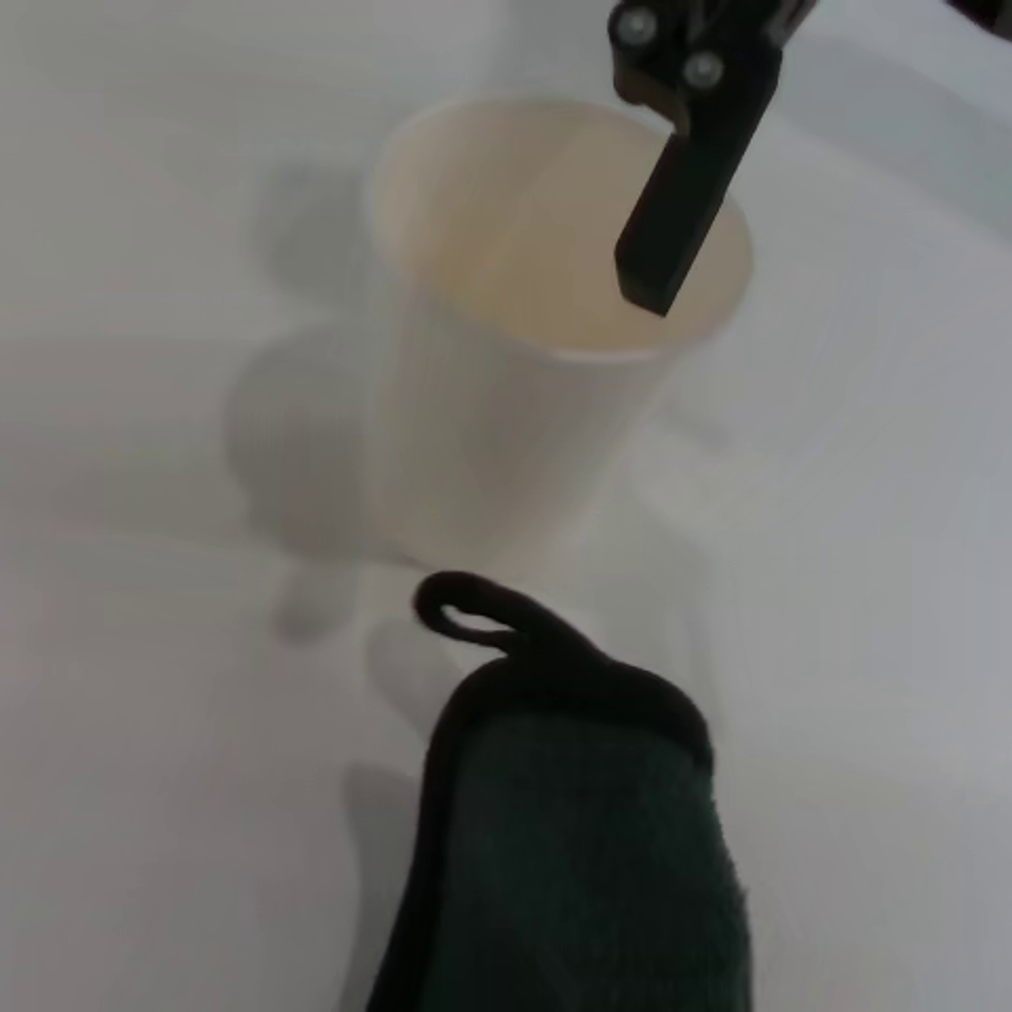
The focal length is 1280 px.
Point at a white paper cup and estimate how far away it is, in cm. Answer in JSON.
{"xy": [521, 367], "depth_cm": 21.5}
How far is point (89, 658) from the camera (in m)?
0.251
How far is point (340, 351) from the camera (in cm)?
31.1
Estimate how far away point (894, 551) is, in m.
0.298
